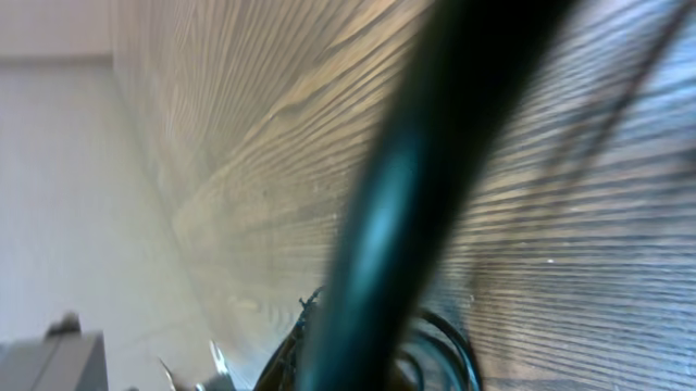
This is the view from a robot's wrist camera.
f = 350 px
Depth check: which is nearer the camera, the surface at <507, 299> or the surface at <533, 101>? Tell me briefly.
That's the surface at <533, 101>.
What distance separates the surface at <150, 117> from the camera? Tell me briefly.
24.4 inches or so.
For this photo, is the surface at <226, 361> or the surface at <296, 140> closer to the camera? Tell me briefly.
The surface at <296, 140>, it seems.
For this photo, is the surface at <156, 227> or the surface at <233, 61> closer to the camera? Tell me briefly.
The surface at <233, 61> is the nearer one.
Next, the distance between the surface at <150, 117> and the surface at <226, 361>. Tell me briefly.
They're about 21.5 inches apart.
